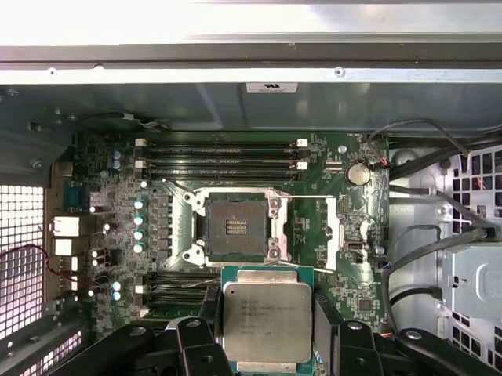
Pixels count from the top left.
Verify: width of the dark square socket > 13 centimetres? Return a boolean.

false

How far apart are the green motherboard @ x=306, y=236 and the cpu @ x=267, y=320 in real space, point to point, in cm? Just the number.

15.9

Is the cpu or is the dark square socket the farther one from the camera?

dark square socket

